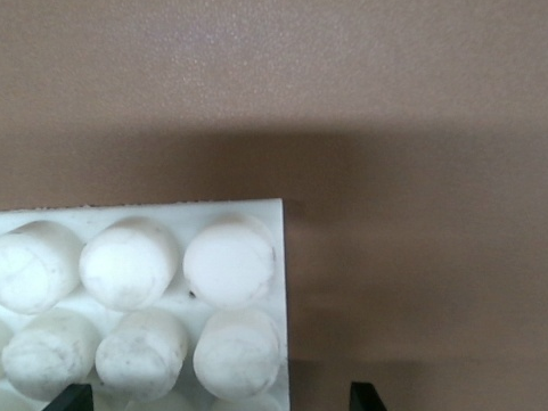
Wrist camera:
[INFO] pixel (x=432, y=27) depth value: 0.13 m.
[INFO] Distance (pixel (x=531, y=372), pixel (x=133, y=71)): 0.17 m.
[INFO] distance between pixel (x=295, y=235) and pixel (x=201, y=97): 0.05 m.
